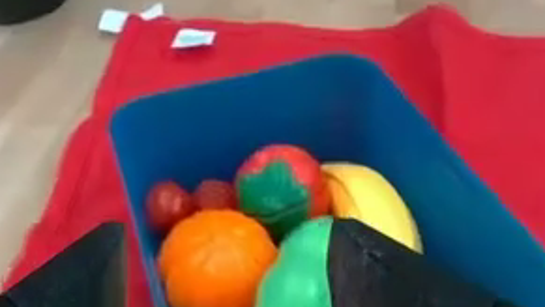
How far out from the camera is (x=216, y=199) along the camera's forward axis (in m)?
0.287

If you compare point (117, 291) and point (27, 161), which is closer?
point (117, 291)

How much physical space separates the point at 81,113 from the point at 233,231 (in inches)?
6.78

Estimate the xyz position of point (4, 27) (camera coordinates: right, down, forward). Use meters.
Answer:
(-0.215, -0.102, 0.458)

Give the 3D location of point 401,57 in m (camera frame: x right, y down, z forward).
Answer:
(0.081, -0.063, 0.412)

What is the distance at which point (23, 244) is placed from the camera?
29.4 centimetres

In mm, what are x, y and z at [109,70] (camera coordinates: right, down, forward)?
(-113, -57, 406)

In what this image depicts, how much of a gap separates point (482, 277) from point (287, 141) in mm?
113

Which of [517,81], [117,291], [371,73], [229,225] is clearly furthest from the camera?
[517,81]

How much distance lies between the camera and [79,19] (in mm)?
465

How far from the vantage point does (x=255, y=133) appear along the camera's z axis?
305 mm

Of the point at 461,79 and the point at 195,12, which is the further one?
the point at 195,12

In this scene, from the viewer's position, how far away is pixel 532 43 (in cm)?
41.7

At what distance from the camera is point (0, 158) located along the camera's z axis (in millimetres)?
343

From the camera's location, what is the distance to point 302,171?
0.272 meters

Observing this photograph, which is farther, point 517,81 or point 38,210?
point 517,81

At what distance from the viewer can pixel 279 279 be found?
216mm

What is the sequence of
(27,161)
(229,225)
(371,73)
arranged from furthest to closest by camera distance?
(27,161) > (371,73) > (229,225)

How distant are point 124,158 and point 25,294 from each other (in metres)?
0.195

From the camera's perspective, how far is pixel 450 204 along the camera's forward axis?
0.835 ft

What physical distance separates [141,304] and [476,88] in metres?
0.236

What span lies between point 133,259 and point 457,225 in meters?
0.145

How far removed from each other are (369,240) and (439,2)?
15.88 inches
